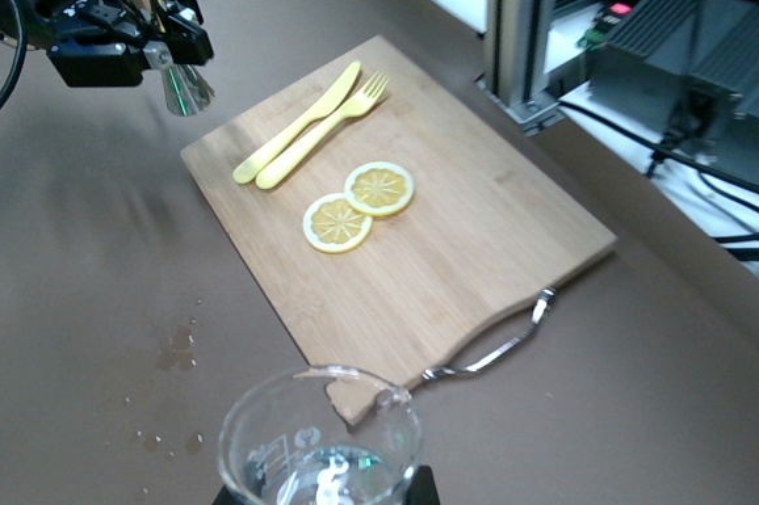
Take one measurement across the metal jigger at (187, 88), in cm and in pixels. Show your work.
Real size ≈ 3.6 cm
Edge pixels: (164, 93), (208, 84)
Apparent size = sqrt((208 - 164)^2 + (93 - 84)^2) = 45 px
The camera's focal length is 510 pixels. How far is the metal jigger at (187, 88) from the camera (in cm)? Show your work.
Distance = focal length * real size / apparent size = 510 * 3.6 / 45 = 40.8 cm
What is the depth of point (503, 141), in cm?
42.6
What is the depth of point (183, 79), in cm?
40.5
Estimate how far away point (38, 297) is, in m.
0.465
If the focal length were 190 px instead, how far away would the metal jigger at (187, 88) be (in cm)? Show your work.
Distance = focal length * real size / apparent size = 190 * 3.6 / 45 = 15.2 cm
